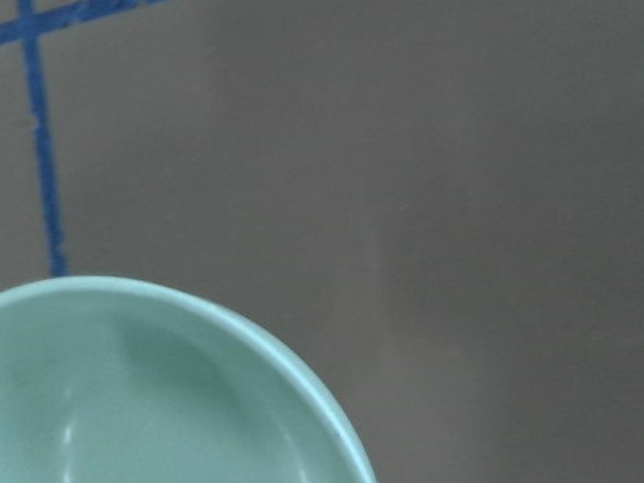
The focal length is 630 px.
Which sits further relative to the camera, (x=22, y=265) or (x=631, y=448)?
(x=22, y=265)

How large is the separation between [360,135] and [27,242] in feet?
0.55

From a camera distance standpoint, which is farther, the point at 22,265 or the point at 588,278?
the point at 22,265

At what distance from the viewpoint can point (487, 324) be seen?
0.23m

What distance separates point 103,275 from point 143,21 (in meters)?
0.11

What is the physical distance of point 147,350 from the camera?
0.19 meters

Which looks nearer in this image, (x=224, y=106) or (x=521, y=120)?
(x=521, y=120)

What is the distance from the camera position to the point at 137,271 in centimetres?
27.5

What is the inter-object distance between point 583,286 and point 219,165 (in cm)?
14.7

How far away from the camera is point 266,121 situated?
0.25 meters

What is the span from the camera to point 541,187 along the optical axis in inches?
8.58

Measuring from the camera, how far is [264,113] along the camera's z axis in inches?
9.88

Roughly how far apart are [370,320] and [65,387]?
10.8cm

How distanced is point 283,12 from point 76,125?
0.11 meters

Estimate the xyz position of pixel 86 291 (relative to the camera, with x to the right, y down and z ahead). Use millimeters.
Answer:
(-66, 14, 178)

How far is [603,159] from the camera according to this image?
8.28 inches

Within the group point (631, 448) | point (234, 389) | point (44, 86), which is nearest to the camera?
point (234, 389)

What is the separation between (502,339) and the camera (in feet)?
0.74

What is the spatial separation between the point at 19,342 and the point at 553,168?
0.18 m

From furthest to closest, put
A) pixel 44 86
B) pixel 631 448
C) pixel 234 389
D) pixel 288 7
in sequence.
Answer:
pixel 44 86 > pixel 288 7 > pixel 631 448 > pixel 234 389

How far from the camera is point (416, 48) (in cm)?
22.9

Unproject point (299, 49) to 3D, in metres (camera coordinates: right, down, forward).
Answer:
(-0.009, -0.075, 0.244)

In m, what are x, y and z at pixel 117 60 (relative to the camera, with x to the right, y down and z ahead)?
(-0.089, -0.079, 0.272)
